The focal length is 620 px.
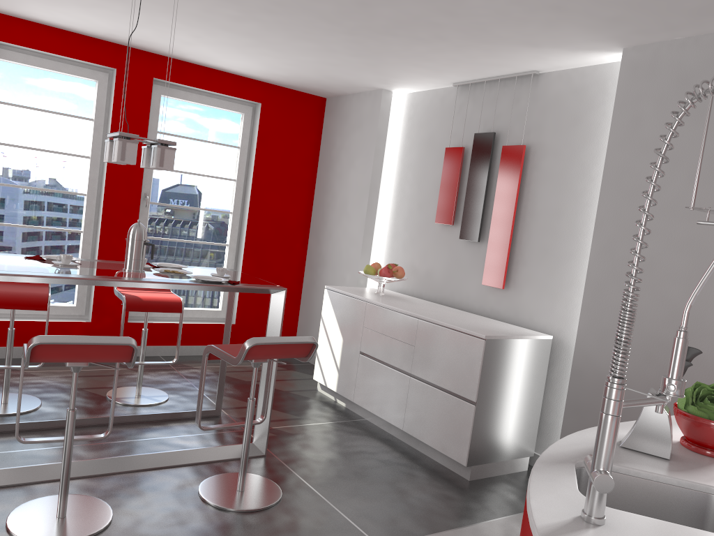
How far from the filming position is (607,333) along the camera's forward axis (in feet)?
11.3

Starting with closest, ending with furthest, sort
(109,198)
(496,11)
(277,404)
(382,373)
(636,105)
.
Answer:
(496,11)
(636,105)
(382,373)
(277,404)
(109,198)

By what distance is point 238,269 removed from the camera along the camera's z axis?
5.95m

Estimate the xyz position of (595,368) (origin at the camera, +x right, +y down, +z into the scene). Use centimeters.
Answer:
(135, 57, 350)

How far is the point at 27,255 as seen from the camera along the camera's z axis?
347 cm

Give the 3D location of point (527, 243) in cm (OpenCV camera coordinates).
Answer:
(117, -16, 423)

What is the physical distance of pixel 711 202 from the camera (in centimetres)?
304

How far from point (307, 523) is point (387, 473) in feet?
2.70

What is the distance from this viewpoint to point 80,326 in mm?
5163

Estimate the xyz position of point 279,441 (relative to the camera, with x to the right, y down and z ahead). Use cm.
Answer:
(-49, 109, 390)

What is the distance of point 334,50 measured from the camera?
436 cm

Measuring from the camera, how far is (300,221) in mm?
6184

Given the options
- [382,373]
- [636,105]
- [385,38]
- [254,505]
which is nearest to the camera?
[254,505]

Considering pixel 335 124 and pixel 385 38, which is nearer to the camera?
pixel 385 38

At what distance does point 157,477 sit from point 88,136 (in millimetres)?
3131

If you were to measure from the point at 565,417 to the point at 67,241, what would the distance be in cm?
407

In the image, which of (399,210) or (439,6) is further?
(399,210)

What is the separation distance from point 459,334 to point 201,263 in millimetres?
2954

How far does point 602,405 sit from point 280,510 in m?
2.12

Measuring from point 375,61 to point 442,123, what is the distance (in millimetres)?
842

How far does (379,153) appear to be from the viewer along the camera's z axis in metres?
5.46

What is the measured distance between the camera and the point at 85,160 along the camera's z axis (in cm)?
512

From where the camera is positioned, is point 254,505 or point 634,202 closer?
point 254,505
